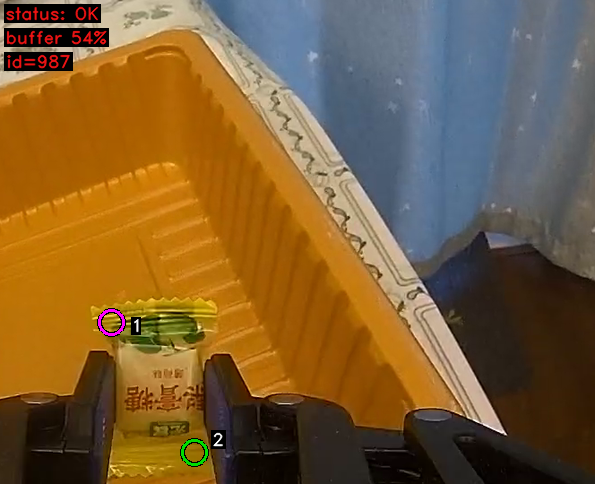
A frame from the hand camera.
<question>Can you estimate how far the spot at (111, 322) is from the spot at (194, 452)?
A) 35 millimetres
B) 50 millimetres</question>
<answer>A</answer>
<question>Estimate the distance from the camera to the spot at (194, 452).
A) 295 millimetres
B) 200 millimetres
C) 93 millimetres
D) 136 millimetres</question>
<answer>D</answer>
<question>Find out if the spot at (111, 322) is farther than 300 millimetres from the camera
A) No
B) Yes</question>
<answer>A</answer>
